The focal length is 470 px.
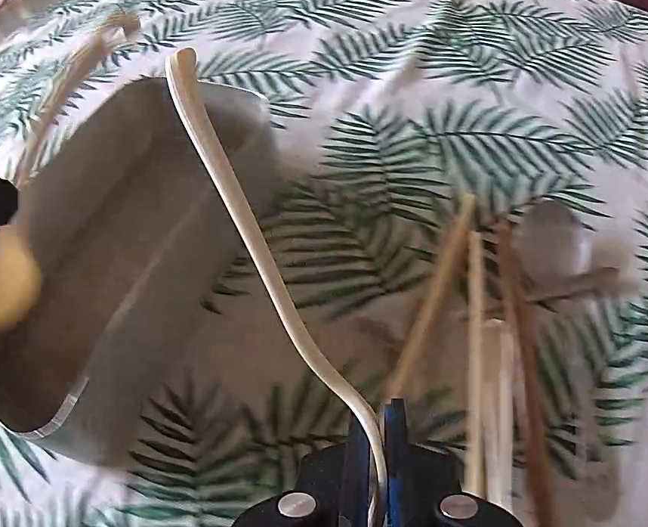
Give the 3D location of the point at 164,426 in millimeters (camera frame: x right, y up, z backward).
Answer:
(-78, -76, -204)

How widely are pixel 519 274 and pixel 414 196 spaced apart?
0.251ft

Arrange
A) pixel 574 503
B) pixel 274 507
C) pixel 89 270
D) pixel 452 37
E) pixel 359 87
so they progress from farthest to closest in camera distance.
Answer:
pixel 452 37 → pixel 359 87 → pixel 89 270 → pixel 574 503 → pixel 274 507

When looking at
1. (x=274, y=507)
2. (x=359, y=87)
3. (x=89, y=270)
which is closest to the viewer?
(x=274, y=507)

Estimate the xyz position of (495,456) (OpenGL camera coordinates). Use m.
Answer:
(0.073, -0.083, -0.179)

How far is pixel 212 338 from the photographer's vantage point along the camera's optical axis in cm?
22.7

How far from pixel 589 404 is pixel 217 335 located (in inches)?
7.32

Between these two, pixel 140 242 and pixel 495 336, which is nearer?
pixel 495 336

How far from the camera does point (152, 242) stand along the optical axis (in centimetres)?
26.3

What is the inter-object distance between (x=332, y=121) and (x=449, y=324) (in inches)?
6.44

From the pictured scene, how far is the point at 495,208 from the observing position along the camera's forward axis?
0.255m

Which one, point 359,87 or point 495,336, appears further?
point 359,87

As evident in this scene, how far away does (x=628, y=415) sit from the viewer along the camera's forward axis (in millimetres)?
181

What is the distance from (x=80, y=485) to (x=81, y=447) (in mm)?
35

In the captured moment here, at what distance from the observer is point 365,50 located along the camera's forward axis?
35.6 centimetres

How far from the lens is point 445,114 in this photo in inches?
11.94

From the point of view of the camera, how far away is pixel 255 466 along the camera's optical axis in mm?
191

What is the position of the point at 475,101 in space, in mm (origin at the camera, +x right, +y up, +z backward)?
(106, 119, -310)

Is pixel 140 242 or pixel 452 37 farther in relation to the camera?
pixel 452 37

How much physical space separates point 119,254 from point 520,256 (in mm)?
228

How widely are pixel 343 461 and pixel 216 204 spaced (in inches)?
5.88

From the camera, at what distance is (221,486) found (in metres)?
0.186

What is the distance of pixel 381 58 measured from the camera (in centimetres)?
34.7
